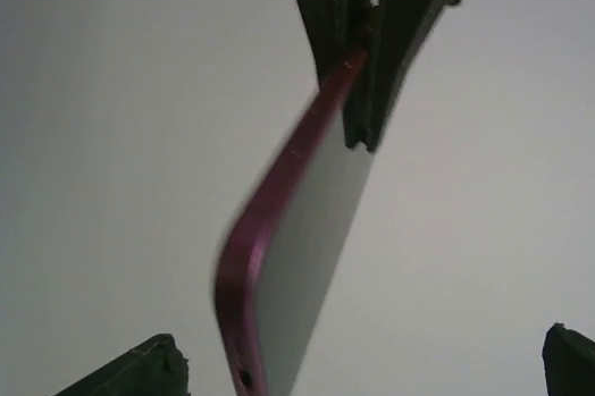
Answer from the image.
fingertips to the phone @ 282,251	3.0 cm
